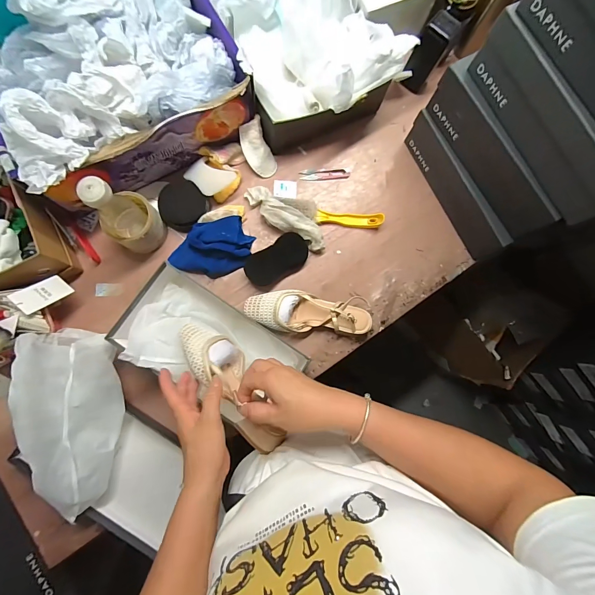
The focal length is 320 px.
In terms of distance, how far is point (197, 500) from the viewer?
0.347 meters

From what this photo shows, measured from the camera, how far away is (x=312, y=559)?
22.5 centimetres

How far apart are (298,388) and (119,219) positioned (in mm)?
441

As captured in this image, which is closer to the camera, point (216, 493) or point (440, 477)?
point (440, 477)

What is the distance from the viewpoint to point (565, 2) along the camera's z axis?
36.5 cm

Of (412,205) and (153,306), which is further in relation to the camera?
(412,205)

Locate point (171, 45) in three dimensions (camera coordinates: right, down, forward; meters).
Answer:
(-0.213, -0.426, 0.541)

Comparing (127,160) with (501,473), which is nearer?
(501,473)

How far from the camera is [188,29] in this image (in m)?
0.553

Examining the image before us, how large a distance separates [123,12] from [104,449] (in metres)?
0.707

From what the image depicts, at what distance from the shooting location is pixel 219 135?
60.5cm

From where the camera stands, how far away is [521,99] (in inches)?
17.82

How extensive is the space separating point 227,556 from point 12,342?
45.1 centimetres

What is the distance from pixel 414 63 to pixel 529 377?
0.903 m

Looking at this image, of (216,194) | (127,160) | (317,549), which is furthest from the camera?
(216,194)

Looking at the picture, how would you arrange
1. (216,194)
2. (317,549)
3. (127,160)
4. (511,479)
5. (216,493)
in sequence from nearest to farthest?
(317,549) → (511,479) → (216,493) → (127,160) → (216,194)

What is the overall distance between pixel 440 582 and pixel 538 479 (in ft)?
0.616

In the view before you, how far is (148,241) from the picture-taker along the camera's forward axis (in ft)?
1.929

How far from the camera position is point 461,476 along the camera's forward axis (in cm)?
31.4

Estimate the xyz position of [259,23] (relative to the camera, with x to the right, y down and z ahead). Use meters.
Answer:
(-0.076, -0.549, 0.640)

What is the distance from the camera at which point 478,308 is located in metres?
0.966

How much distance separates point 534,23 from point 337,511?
0.596m

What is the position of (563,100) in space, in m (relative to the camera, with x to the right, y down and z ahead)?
(0.339, -0.251, 0.408)
